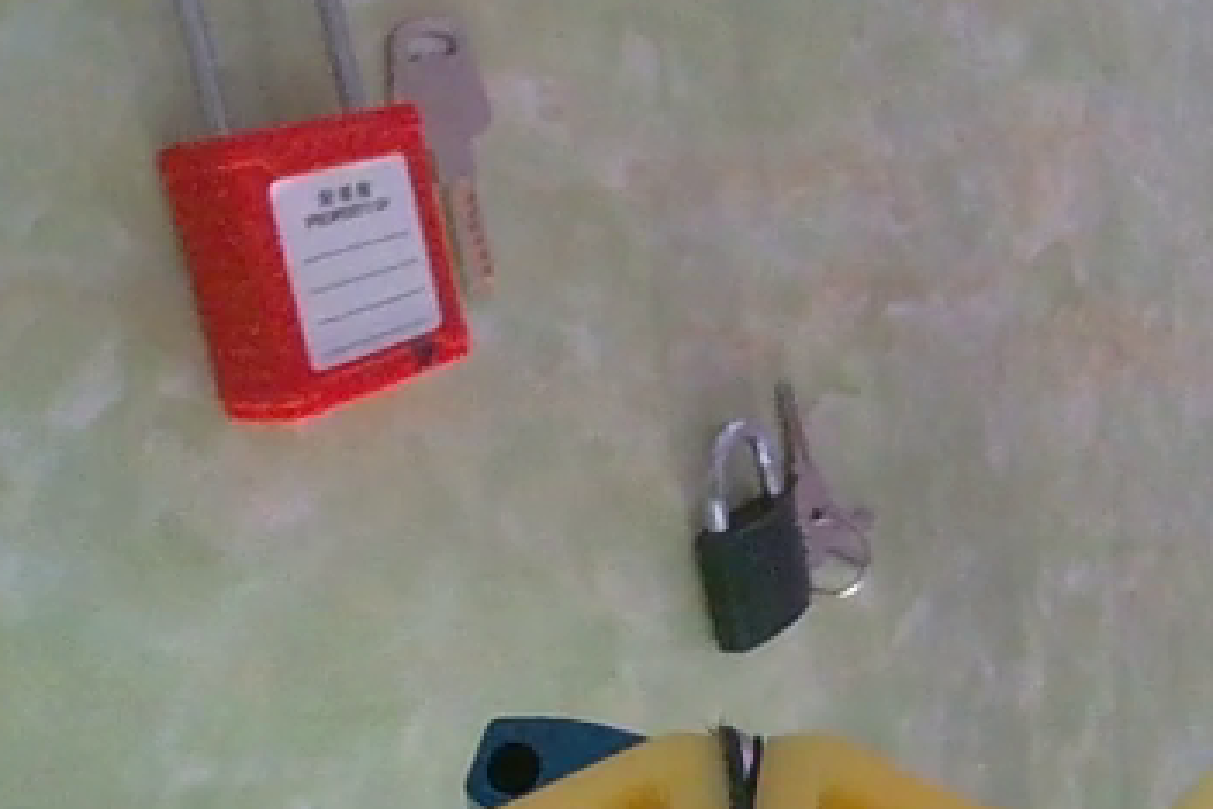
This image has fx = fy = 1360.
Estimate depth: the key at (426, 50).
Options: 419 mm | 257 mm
257 mm
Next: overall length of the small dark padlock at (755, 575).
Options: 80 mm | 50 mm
50 mm
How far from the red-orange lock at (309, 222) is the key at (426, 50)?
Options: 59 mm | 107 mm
59 mm
